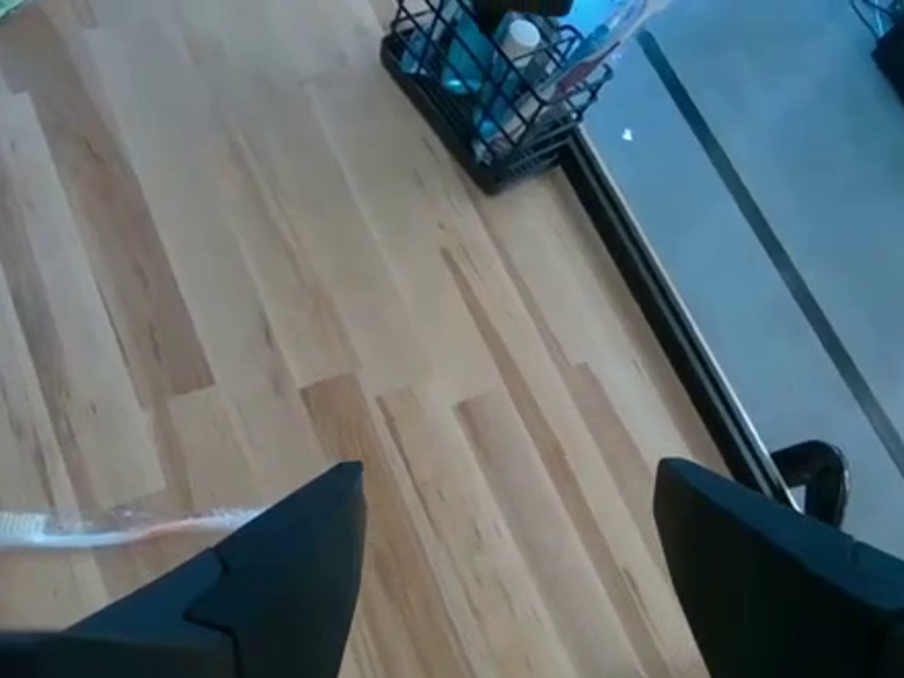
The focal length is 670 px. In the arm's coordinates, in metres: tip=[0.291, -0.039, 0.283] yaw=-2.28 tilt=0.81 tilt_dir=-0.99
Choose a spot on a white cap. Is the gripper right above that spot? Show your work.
White cap: pixel (520, 42)
Spot straight below the gripper: (328, 609)
Offset right in the image ≈ 0.091 m
Offset up in the image ≈ 0.360 m
Image right, in the arm's axes = (cos(yaw), sin(yaw)) = (cos(-2.28), sin(-2.28)) = (-0.651, -0.759)
Image up, in the arm's axes = (-sin(yaw), cos(yaw)) = (0.759, -0.651)
Move = offset right × image right + offset up × image up = 0.091 × (-0.651, -0.759) + 0.360 × (0.759, -0.651) = (0.214, -0.303) m
New position = tip + move = (0.291, -0.039) + (0.214, -0.303) = (0.505, -0.342) m
Length of the move = √(0.214² + (-0.303)²) = 0.371 m
Lined up (within 0.02 m)? 0.371 ≥ 0.02, so no
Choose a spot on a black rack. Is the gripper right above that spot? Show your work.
Black rack: pixel (502, 116)
Spot straight below the gripper: (328, 609)
Offset right in the image ≈ 0.094 m
Offset up in the image ≈ 0.337 m
Image right, in the arm's axes = (cos(yaw), sin(yaw)) = (cos(-2.28), sin(-2.28)) = (-0.651, -0.759)
Image up, in the arm's axes = (-sin(yaw), cos(yaw)) = (0.759, -0.651)
Move = offset right × image right + offset up × image up = 0.094 × (-0.651, -0.759) + 0.337 × (0.759, -0.651) = (0.195, -0.291) m
New position = tip + move = (0.291, -0.039) + (0.195, -0.291) = (0.486, -0.330) m
Length of the move = √(0.195² + (-0.291)²) = 0.350 m
Lined up (within 0.02 m)? 0.350 ≥ 0.02, so no
